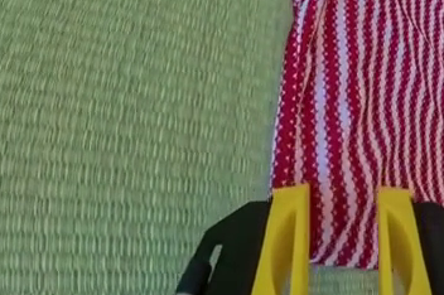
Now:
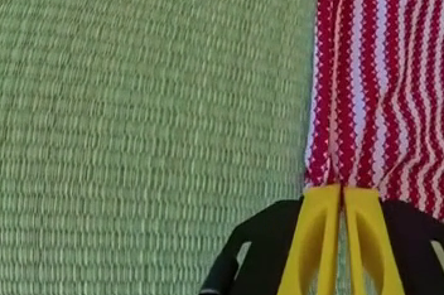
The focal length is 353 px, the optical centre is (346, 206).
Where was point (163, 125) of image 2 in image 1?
[118, 188]
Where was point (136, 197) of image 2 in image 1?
[94, 269]
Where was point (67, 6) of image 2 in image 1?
[13, 51]
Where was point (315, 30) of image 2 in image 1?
[275, 79]
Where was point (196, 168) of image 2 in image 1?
[155, 232]
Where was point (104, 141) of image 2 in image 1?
[56, 207]
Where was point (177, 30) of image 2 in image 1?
[132, 80]
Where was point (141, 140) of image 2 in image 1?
[97, 204]
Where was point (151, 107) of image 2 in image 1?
[106, 167]
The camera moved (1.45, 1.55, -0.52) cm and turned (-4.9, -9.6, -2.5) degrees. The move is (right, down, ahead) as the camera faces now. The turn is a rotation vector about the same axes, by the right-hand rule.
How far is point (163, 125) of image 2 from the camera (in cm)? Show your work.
Match in image 1: (118, 188)
Lens distortion: too large to triangulate
Estimated depth: about 16.6 cm
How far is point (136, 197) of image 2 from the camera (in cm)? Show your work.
Match in image 1: (94, 269)
Lens distortion: too large to triangulate
Estimated depth: about 15.8 cm
